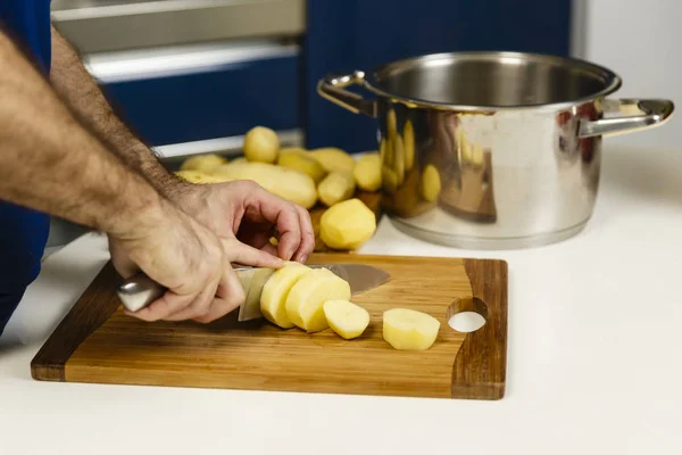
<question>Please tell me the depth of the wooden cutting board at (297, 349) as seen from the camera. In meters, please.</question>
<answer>around 1.27 m</answer>
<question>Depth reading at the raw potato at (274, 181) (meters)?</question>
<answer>around 1.52 m</answer>
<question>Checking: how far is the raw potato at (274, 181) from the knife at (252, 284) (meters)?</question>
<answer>around 0.24 m</answer>
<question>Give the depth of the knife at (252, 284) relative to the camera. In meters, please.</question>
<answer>around 1.30 m</answer>
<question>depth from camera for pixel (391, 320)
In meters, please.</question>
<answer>around 1.26 m</answer>
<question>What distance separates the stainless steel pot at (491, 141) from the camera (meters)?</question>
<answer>around 1.40 m</answer>
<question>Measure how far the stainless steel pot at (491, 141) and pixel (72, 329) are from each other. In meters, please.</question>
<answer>around 0.41 m</answer>
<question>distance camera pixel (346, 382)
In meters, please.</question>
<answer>around 1.22 m</answer>
